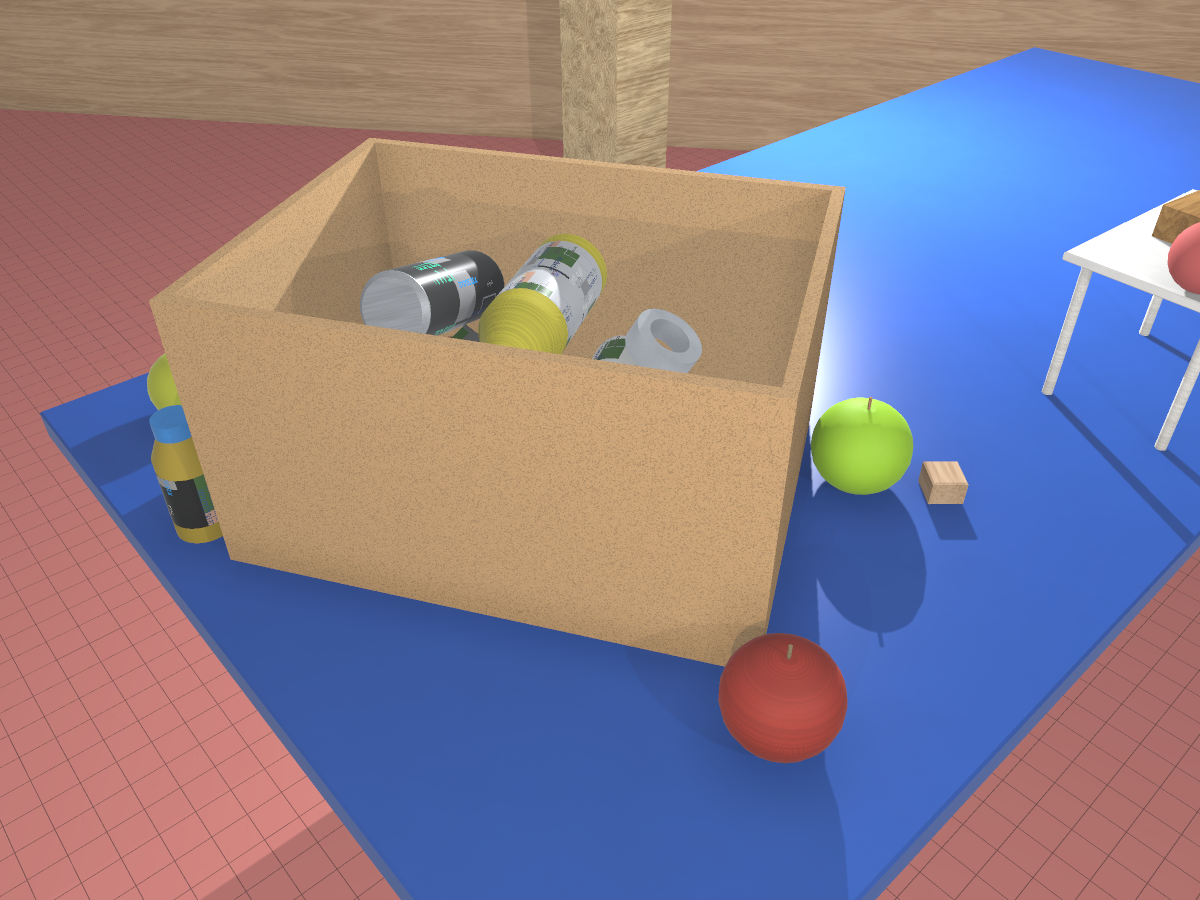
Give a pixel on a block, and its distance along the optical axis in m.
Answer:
(943, 482), 0.776 m

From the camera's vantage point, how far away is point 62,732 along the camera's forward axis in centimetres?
157.5

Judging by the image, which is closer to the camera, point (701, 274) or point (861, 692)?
point (861, 692)

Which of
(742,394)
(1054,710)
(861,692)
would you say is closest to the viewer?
(742,394)

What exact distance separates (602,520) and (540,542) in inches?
2.01

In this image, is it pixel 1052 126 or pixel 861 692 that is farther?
pixel 1052 126

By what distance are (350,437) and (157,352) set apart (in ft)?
6.973

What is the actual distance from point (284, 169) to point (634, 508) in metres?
3.285

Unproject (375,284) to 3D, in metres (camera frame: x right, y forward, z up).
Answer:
(-0.150, 0.653, 0.110)

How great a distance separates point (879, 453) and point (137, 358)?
2.228 metres

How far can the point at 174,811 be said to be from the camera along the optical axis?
146.2 cm

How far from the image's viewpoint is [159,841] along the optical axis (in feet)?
4.670

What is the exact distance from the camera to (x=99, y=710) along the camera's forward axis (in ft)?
5.282

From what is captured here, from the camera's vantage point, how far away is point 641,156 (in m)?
3.086

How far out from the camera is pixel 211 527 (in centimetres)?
75.1

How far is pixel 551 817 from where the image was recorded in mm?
568

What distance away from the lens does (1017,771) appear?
151.2 cm

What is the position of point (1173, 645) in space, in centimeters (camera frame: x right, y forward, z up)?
(100.2, 171.4, -34.2)
